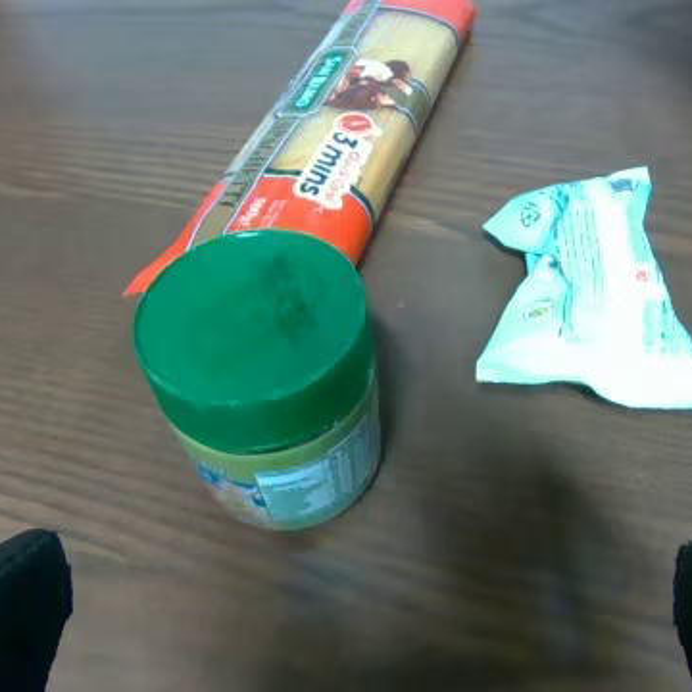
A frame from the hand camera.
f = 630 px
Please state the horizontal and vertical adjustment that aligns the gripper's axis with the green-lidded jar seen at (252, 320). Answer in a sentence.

To aim the arm at the green-lidded jar, jog it 3.1 centimeters to the left and 0.3 centimeters up.

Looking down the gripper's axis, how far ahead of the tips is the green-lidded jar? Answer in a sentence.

Along where the gripper points, the separation between its tips and the green-lidded jar is 8.6 centimeters.

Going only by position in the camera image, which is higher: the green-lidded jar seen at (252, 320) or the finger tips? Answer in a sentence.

The green-lidded jar seen at (252, 320) is higher in the camera image.

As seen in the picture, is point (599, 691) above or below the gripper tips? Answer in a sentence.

In the picture, point (599, 691) is below the gripper tips.

